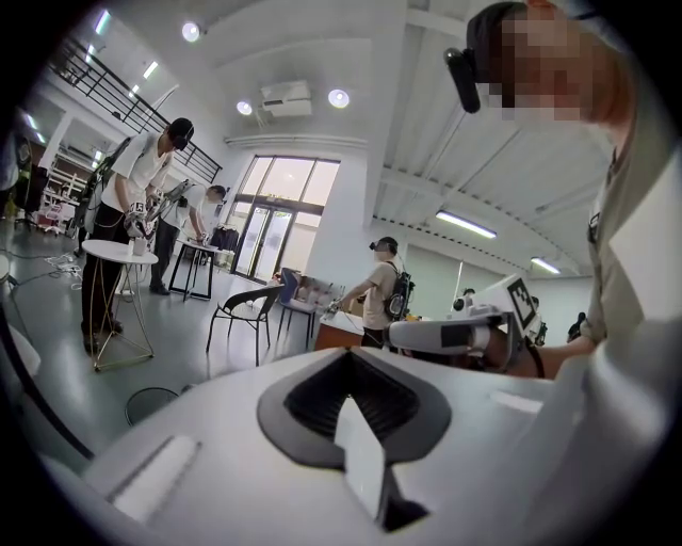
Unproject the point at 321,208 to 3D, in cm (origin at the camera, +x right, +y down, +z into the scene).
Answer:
(-64.4, -174.5, 428.6)

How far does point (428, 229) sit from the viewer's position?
3.690m

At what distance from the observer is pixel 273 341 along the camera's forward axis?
5.271 feet

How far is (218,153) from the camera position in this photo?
4200mm

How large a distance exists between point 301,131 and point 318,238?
3.419 meters

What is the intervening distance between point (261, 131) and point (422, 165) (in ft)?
18.268

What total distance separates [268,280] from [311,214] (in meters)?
2.244

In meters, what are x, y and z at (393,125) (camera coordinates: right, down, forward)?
(0.537, -1.592, 1.356)

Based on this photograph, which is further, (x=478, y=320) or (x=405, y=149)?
(x=405, y=149)

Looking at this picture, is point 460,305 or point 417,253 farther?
point 417,253

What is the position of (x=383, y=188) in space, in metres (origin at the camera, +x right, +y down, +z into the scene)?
(0.685, -1.470, 2.628)

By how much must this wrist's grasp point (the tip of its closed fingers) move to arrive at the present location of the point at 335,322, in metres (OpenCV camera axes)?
(-0.093, 0.422, 1.329)

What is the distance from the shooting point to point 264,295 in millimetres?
1186

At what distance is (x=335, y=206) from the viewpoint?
4.082 metres

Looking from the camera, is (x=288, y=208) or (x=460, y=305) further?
(x=288, y=208)

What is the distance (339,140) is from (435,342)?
5.427 meters

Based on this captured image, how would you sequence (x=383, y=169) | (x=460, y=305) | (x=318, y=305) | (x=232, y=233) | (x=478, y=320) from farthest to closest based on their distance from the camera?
(x=232, y=233), (x=318, y=305), (x=383, y=169), (x=460, y=305), (x=478, y=320)

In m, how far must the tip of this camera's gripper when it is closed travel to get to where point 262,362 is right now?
1.491

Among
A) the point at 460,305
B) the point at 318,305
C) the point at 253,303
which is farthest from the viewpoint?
the point at 318,305

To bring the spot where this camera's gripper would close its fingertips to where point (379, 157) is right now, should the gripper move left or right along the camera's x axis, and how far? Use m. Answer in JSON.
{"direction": "right", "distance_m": 0.415}

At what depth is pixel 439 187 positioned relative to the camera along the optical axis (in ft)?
6.499

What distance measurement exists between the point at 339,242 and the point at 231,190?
4160mm

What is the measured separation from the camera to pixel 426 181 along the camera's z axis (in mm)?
2007

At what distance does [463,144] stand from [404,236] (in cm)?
271.2

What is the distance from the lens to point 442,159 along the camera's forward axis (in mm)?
1555

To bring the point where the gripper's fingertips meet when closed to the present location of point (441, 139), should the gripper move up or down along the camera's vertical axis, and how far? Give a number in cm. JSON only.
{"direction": "up", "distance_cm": 150.2}

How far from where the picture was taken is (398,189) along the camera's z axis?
2.521 m
